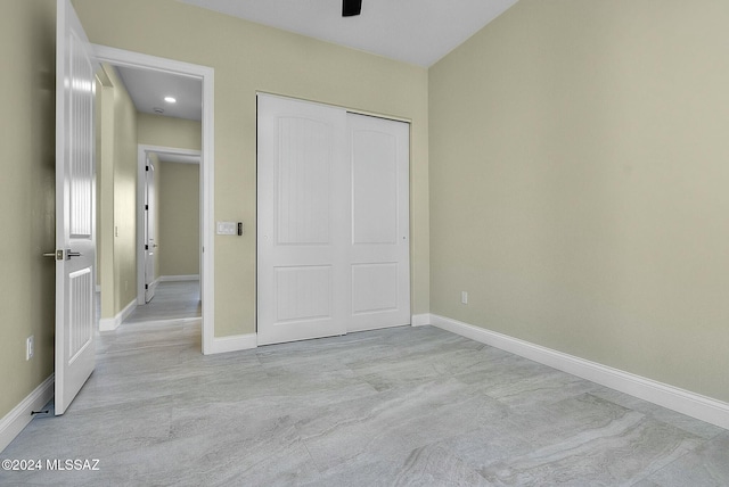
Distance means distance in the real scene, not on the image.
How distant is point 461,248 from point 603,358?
1568 mm

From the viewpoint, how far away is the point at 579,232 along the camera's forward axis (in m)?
2.57

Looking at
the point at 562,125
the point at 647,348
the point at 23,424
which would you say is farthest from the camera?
the point at 562,125

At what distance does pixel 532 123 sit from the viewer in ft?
9.59

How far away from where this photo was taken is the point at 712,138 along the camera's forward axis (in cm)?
191

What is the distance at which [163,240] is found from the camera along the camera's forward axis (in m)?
8.56

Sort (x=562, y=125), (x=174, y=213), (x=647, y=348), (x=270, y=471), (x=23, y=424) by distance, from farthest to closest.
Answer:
(x=174, y=213) > (x=562, y=125) > (x=647, y=348) > (x=23, y=424) > (x=270, y=471)

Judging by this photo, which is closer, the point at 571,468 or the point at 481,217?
the point at 571,468

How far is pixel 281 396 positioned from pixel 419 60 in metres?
3.64

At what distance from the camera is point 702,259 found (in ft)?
6.39

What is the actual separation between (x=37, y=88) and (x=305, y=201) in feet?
6.59

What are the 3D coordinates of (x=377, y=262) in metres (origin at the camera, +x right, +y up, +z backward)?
(0.14, -0.21, -3.91)

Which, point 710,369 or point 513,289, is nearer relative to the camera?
point 710,369

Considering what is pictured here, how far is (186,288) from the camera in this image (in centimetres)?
734

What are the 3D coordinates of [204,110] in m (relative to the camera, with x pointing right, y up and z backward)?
(-1.38, 1.14, -3.08)

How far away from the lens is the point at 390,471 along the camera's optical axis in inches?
59.3

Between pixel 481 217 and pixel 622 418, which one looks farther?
pixel 481 217

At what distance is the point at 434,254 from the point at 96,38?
3580 mm

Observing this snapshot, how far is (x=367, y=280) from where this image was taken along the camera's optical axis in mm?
3861

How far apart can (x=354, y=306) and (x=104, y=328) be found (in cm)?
274

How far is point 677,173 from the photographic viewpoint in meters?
2.05

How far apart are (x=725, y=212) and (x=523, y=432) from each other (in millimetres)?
1554

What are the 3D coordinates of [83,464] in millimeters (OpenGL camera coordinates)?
(-1219, -962, -1549)
